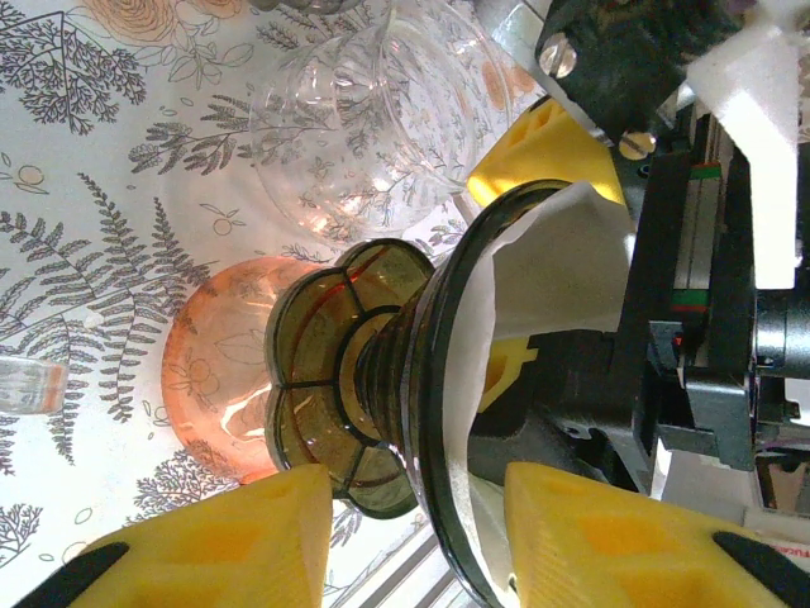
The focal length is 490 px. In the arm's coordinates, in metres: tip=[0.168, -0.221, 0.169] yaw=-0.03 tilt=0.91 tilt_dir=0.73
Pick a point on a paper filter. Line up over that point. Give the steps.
Paper filter: pixel (568, 241)
Where the gripper would land: (418, 485)
Gap right in the picture ≈ 0.036 m
Gap up in the picture ≈ 0.050 m
Picture right, in the arm's axes = (cos(yaw), sin(yaw)) = (cos(-0.03), sin(-0.03)) = (1.000, -0.030)
Picture up, in the arm's axes = (-sin(yaw), cos(yaw)) = (0.030, 1.000)
Move = gap right × picture right + gap up × picture up = 0.036 × (1.000, -0.030) + 0.050 × (0.030, 1.000) = (0.037, 0.049) m
Goal = tip + move = (0.168, -0.221) + (0.037, 0.049) = (0.205, -0.172) m
Distance to move = √(0.037² + 0.049²) = 0.061 m
Lined up before the move (within 0.02 m)? 0.061 ≥ 0.02, so no
